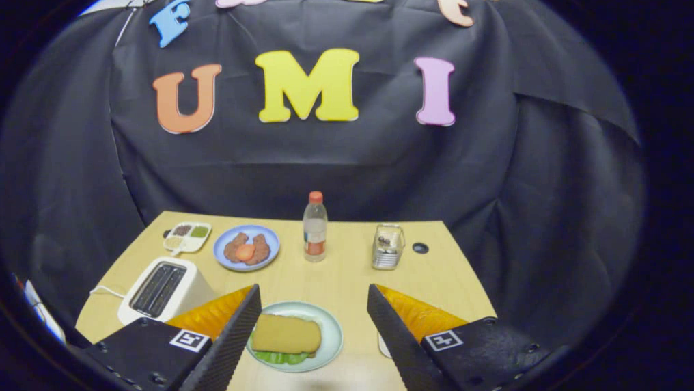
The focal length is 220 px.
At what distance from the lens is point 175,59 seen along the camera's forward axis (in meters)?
0.48

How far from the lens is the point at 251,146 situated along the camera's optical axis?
739 millimetres

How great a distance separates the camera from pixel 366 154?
80.6 cm

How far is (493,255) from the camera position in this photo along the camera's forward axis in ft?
2.80

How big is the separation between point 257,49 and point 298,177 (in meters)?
0.59

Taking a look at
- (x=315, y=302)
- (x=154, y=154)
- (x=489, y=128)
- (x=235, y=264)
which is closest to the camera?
(x=315, y=302)

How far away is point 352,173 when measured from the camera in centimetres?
83.8

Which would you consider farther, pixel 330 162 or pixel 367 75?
pixel 330 162

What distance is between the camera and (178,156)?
0.67 metres

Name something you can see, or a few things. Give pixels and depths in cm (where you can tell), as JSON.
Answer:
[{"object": "pale green plate", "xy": [330, 333], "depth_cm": 36.9}, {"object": "leafy greens", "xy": [278, 356]}, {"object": "bench", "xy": [345, 278], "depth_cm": 54.8}, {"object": "small white compartment tray", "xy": [186, 237], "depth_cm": 55.9}]

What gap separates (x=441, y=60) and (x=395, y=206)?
72.8 cm

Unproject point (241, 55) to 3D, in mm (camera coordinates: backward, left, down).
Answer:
(-559, 353, -578)

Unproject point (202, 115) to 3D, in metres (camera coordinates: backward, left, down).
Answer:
(-0.639, 0.528, -0.346)

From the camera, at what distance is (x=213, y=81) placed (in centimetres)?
58.5

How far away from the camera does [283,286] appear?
19.49 inches

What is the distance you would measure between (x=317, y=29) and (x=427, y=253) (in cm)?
94.9

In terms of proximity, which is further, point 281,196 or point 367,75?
point 281,196

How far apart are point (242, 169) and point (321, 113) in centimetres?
38.4
